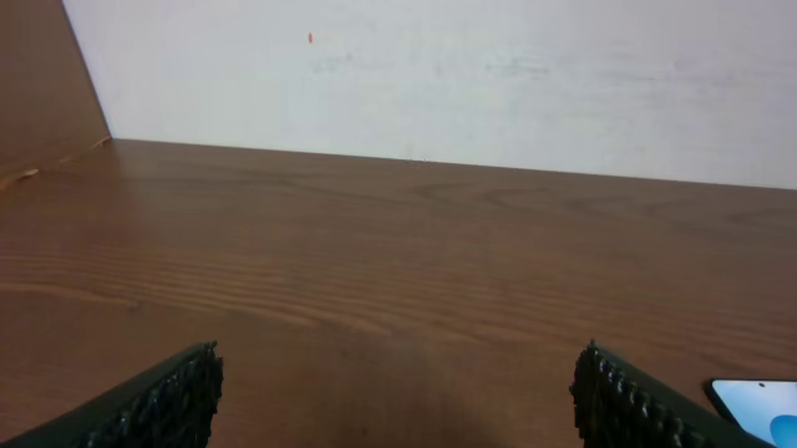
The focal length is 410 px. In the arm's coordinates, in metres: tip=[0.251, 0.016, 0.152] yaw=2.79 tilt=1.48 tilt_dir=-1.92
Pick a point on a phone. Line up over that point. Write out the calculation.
Phone: at (754, 402)
Where the gripper would land: below the picture
Error right in the picture ≈ 0.241 m
Error up in the picture ≈ 0.103 m
Picture right, in the arm's axes = (cos(yaw), sin(yaw)) = (cos(2.79), sin(2.79)) = (-0.939, 0.344)
Picture up, in the arm's axes = (-sin(yaw), cos(yaw)) = (-0.344, -0.939)
Move = error right · picture right + error up · picture up = 0.241 · (-0.939, 0.344) + 0.103 · (-0.344, -0.939) = (-0.262, -0.014) m
Goal = tip + move = (0.251, 0.016) + (-0.262, -0.014) = (-0.011, 0.002) m
Length of the move = √((-0.262)² + (-0.014)²) = 0.262 m
Lined up already (within 0.02 m)? 0.262 ≥ 0.02, so no
